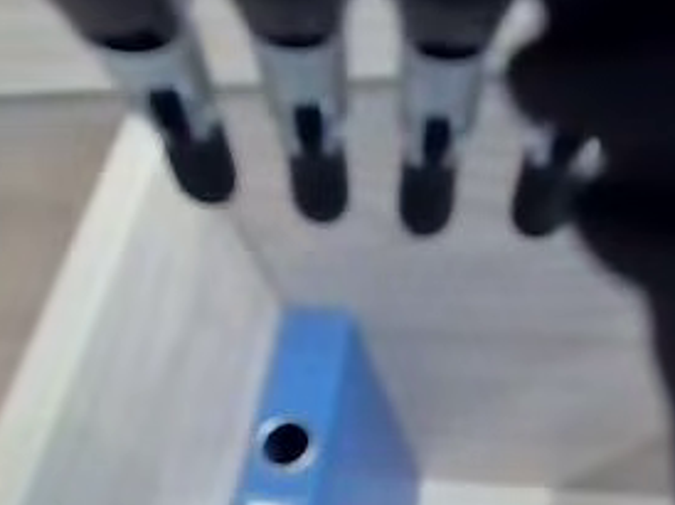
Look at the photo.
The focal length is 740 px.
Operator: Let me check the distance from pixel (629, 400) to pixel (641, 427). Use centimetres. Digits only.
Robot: 3.2
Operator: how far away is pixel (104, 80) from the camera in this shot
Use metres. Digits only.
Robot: 0.274
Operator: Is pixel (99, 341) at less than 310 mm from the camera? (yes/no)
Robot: Yes.
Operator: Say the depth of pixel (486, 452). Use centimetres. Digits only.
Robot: 46.2
